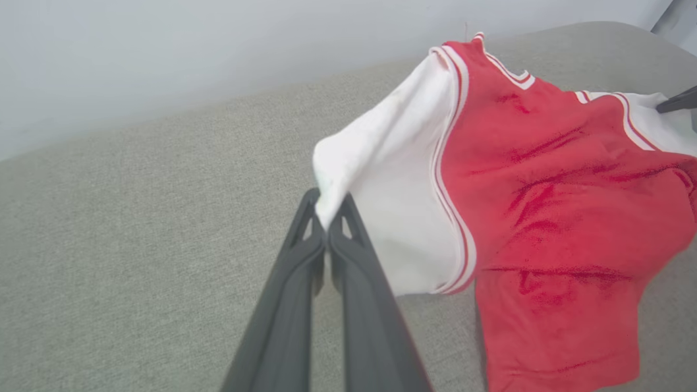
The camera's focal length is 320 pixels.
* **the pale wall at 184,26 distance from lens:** 44.1 centimetres
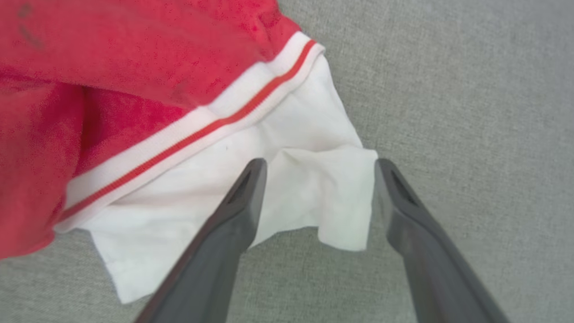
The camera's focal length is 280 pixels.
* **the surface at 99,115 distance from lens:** 12.2 centimetres
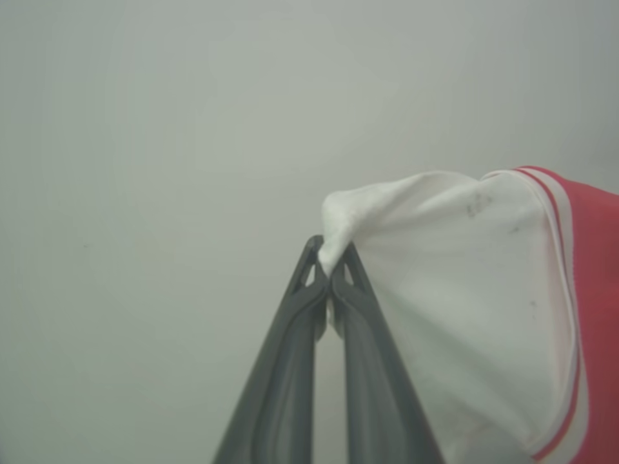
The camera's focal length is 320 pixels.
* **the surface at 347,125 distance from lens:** 53.3 centimetres
